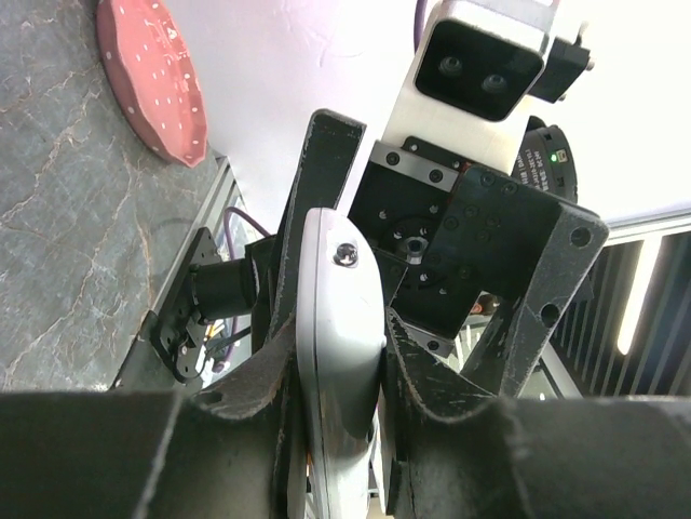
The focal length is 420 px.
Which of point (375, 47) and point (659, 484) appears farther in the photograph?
point (375, 47)

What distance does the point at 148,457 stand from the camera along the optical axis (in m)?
0.034

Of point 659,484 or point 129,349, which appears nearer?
point 659,484

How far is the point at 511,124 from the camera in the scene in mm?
178

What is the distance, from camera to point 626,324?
2.825 metres

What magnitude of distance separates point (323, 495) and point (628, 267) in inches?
130.27

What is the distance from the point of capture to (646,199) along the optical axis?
0.803m

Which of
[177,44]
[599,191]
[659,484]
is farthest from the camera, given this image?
[599,191]

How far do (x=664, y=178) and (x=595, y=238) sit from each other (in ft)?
2.621

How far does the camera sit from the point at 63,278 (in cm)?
28.3

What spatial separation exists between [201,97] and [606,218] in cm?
76.2

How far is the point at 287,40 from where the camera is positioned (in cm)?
60.3

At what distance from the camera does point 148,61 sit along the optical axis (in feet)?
1.479

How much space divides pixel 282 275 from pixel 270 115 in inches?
22.49

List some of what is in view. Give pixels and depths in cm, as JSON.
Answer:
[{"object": "remote control", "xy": [340, 314], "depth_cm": 8.7}]

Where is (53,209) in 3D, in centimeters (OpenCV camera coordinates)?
(-20.5, -3.5, 28.7)

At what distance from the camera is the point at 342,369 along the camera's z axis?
9.0cm

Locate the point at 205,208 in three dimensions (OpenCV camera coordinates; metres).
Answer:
(-0.197, -0.070, 0.568)
